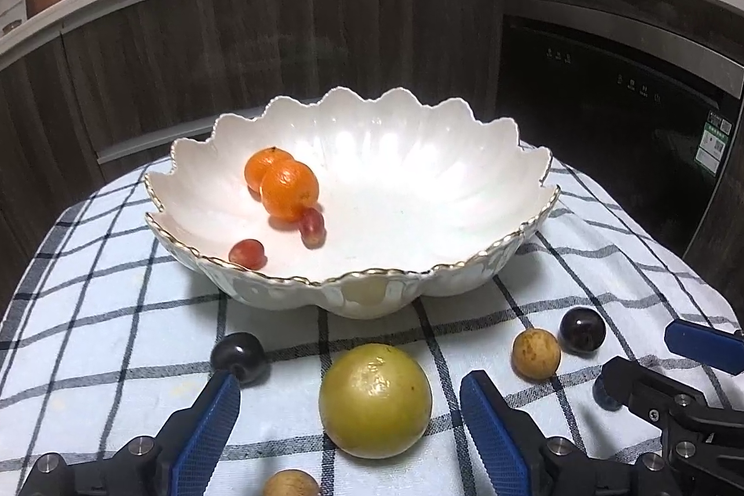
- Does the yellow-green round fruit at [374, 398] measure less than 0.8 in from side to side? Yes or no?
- No.
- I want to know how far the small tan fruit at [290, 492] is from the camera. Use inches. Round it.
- 5 in from the camera.
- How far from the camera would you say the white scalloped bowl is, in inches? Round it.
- Roughly 11 in from the viewpoint.
